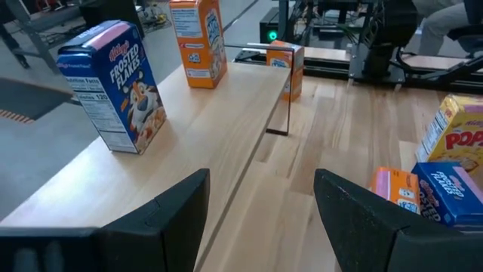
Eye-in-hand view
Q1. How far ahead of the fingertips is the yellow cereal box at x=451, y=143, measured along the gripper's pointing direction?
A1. 24.2 cm

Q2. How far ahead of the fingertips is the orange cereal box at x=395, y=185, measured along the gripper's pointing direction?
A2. 11.9 cm

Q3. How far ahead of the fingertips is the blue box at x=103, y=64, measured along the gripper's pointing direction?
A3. 12.3 cm

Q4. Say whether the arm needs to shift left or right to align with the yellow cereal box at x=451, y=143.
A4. right

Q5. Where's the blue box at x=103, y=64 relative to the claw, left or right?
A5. left

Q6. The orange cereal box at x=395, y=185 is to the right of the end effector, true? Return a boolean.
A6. true

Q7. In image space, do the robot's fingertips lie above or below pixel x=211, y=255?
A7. above

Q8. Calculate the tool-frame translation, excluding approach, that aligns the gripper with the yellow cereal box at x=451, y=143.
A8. right 30.1 cm, then down 7.6 cm

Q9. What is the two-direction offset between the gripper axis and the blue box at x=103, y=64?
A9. left 13.2 cm, then up 4.3 cm

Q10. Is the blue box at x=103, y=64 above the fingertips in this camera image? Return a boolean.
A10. true

